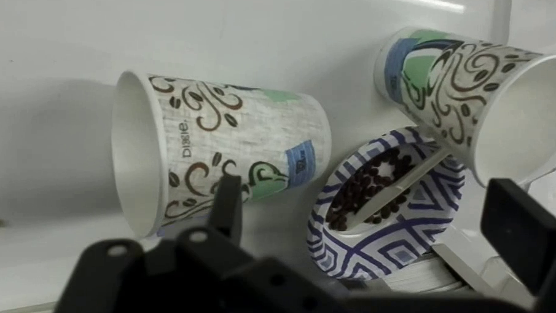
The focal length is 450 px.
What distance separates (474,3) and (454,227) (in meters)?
0.248

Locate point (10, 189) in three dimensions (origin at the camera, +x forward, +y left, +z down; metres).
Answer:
(0.266, 0.158, 0.019)

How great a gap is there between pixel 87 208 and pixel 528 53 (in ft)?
0.927

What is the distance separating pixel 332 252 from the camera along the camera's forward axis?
0.385 meters

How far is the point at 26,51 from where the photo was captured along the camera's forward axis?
0.769 feet

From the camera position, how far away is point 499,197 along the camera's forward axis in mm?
149

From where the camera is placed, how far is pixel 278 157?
25.3 cm

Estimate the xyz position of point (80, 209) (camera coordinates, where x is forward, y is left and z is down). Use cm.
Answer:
(29.2, 12.8, 3.4)

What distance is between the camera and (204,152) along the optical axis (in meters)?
0.222

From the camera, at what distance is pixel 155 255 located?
11.5cm

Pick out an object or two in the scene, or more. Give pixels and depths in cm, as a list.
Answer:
- patterned bowl (371, 254): 41.3 cm

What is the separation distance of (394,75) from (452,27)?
78 millimetres

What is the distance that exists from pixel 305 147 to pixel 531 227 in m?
0.148

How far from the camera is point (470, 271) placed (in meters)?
0.466

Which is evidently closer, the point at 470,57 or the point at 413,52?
the point at 470,57

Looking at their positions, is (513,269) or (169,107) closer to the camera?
(513,269)

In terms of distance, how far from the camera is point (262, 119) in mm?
248

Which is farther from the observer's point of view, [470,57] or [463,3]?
[463,3]
